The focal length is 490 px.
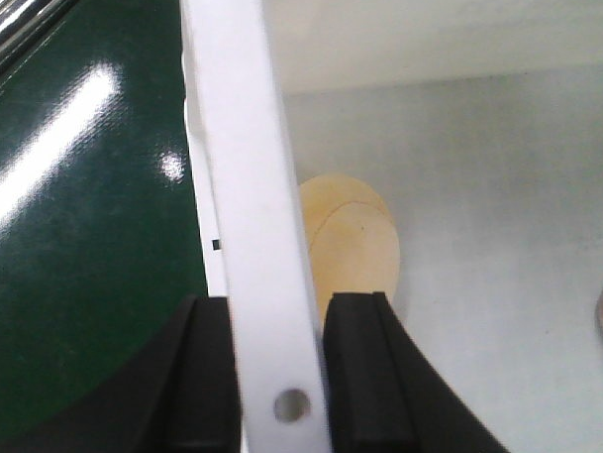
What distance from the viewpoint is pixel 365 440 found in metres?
0.070

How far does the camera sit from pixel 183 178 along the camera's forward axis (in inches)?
14.26

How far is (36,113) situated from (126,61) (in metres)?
0.077

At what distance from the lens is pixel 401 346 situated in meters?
0.090

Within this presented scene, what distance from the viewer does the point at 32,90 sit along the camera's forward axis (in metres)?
0.355

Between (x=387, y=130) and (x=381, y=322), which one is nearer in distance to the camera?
(x=381, y=322)

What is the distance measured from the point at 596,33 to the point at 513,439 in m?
0.271

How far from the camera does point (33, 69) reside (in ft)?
1.176

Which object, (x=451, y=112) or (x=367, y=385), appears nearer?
(x=367, y=385)

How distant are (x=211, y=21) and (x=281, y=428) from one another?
0.073 metres

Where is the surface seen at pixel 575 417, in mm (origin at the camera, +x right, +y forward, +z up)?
(183, 338, -127)

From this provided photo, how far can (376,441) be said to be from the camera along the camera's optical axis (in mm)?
70

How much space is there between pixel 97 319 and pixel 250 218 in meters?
0.281

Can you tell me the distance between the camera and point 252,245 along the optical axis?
89 mm

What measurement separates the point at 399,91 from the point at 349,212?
0.387 ft

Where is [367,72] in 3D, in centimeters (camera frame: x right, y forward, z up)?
(4.4, 31.6, 10.0)

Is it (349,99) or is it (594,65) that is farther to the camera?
(594,65)

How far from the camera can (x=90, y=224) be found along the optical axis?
1.125 feet

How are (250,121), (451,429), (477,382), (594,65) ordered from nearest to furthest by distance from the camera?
(451,429) < (250,121) < (477,382) < (594,65)

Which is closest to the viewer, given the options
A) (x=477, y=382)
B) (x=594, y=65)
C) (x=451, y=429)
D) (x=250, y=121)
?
(x=451, y=429)

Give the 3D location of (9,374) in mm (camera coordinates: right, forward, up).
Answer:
(-189, 317, -95)

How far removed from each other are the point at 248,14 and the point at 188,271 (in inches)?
10.88

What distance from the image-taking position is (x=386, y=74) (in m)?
0.322
